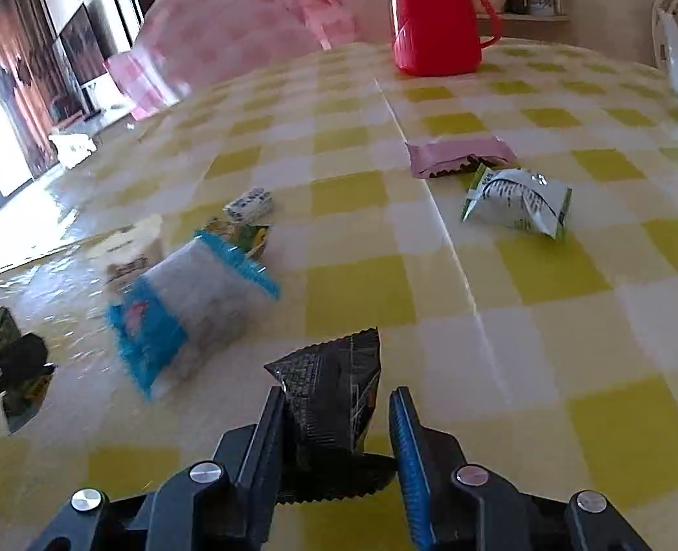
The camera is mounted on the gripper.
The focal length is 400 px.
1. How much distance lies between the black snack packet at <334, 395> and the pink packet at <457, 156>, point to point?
About 23.1 cm.
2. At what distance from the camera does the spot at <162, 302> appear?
About 18.3 cm.
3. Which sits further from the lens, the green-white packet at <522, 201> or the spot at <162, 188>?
The spot at <162, 188>.
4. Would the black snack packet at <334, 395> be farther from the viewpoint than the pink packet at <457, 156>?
No.
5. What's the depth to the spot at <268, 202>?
About 29.9 cm.
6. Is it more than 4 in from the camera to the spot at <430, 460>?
No.
